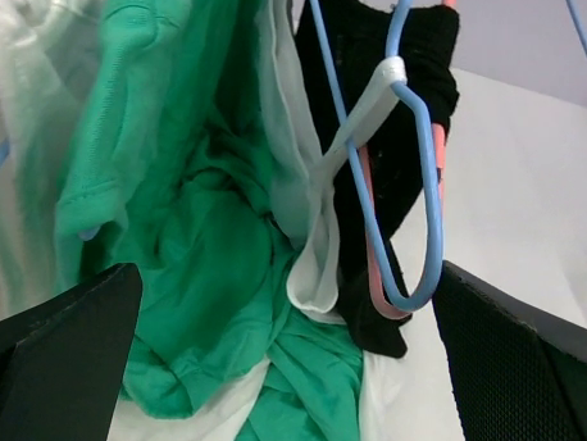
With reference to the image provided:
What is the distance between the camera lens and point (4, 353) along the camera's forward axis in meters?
0.080

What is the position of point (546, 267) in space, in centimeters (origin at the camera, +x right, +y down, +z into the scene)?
(32.2, 5.9, 64.4)

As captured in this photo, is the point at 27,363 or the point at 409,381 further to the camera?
the point at 409,381

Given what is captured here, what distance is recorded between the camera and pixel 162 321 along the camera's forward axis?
34.2cm

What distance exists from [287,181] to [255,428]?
188 mm

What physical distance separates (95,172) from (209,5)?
23.6 centimetres

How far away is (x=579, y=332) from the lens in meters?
0.092

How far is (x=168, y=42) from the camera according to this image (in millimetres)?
155

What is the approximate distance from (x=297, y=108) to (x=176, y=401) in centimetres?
19.3

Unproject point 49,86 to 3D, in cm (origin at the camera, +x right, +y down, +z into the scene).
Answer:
(-6.9, -3.8, 13.7)

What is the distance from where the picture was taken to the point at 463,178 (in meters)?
0.681

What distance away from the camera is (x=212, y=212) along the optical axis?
1.231 ft

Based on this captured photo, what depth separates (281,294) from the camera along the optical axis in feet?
1.200

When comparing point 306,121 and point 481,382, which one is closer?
point 481,382

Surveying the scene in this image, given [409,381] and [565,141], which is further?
[565,141]

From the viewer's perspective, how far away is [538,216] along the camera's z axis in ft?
2.286

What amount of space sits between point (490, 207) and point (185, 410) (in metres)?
0.505
